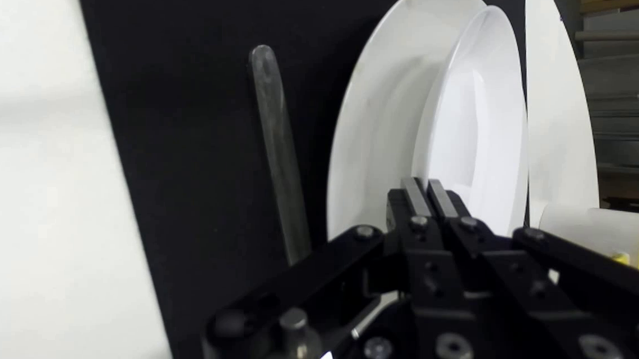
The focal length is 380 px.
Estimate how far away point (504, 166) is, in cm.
29.1
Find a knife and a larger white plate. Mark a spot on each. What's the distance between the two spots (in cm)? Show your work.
Knife: pixel (278, 147), depth ≈ 17.1 cm
Larger white plate: pixel (379, 123), depth ≈ 20.0 cm
Offset in the image plane ≈ 4.9 cm
Depth offset = 20.0 - 17.1 = 2.9 cm
Total distance = sqrt(offset in the image plane^2 + depth offset^2) = sqrt(4.9^2 + 2.9^2) = 5.7 cm
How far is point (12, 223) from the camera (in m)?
0.11
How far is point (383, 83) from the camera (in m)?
0.20
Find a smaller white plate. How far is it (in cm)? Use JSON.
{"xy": [478, 96], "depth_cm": 27.0}
